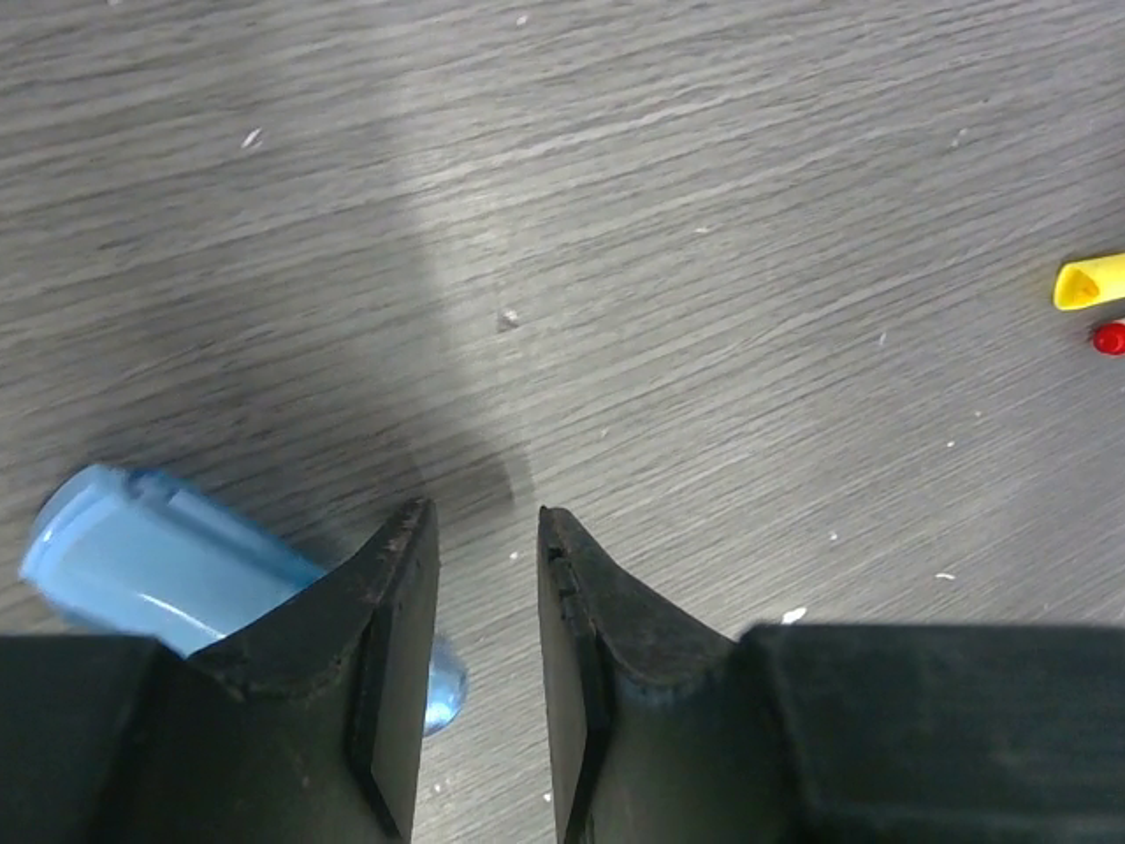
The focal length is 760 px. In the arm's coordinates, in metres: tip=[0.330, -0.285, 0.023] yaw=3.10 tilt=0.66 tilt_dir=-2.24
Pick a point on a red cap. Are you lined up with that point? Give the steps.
Red cap: pixel (1113, 338)
Spot straight below the gripper: (471, 506)
Error right in the image ≈ 0.196 m
Error up in the image ≈ 0.018 m
Image right, in the arm's axes = (cos(yaw), sin(yaw)) = (cos(3.10), sin(3.10)) = (-0.999, 0.042)
Image up, in the arm's axes = (-sin(yaw), cos(yaw)) = (-0.042, -0.999)
Move = error right × image right + error up × image up = 0.196 × (-0.999, 0.042) + 0.018 × (-0.042, -0.999) = (-0.197, -0.010) m
Target = tip + move = (0.330, -0.285) + (-0.197, -0.010) = (0.133, -0.295) m
Length of the move = √((-0.197)² + (-0.010)²) = 0.197 m
Lined up (within 0.02 m)? 0.197 ≥ 0.02, so no
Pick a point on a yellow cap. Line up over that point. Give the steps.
Yellow cap: pixel (1103, 280)
Spot straight below the gripper: (471, 506)
Error right in the image ≈ 0.179 m
Error up in the image ≈ 0.036 m
Image right, in the arm's axes = (cos(yaw), sin(yaw)) = (cos(3.10), sin(3.10)) = (-0.999, 0.042)
Image up, in the arm's axes = (-sin(yaw), cos(yaw)) = (-0.042, -0.999)
Move = error right × image right + error up × image up = 0.179 × (-0.999, 0.042) + 0.036 × (-0.042, -0.999) = (-0.180, -0.028) m
Target = tip + move = (0.330, -0.285) + (-0.180, -0.028) = (0.150, -0.313) m
Length of the move = √((-0.180)² + (-0.028)²) = 0.182 m
Lined up already (within 0.02 m)? 0.182 ≥ 0.02, so no
